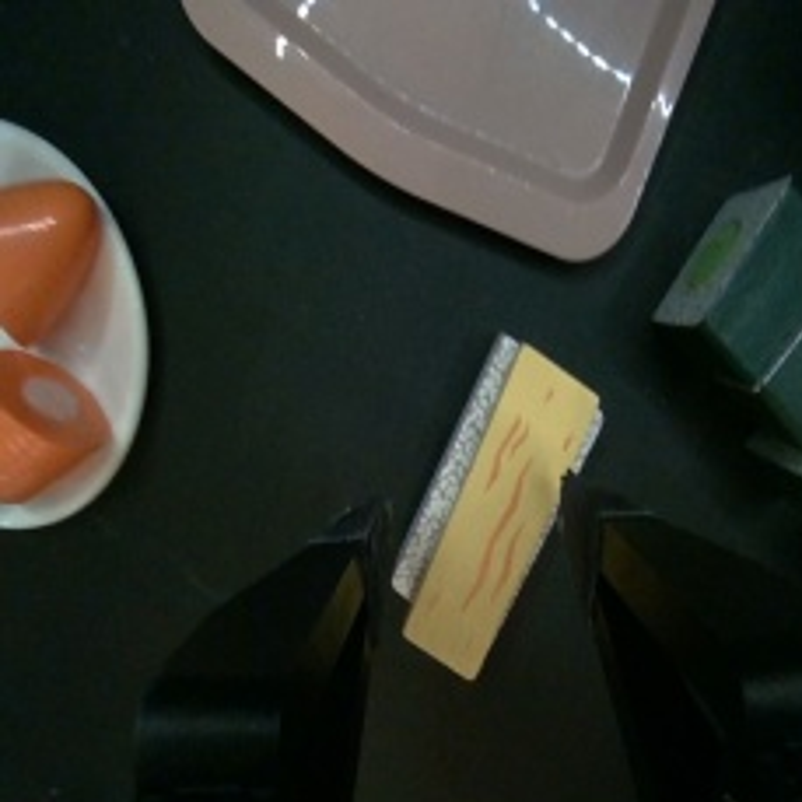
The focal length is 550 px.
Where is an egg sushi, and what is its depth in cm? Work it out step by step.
Location: (502, 551)
Edge pixels: (435, 481), (544, 535)
Apparent span = sqrt((544 - 435)**2 + (535 - 481)**2) = 122 px
Real span ~ 3.3 cm
Depth = focal length * real span / apparent span = 550 * 3.3 / 122 = 14.9 cm
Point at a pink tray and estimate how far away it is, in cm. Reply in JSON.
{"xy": [457, 106], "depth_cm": 16.4}
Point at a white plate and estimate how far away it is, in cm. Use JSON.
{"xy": [127, 376], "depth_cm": 16.6}
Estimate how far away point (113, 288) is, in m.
0.163
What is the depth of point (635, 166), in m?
0.160
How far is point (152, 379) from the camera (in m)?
0.178
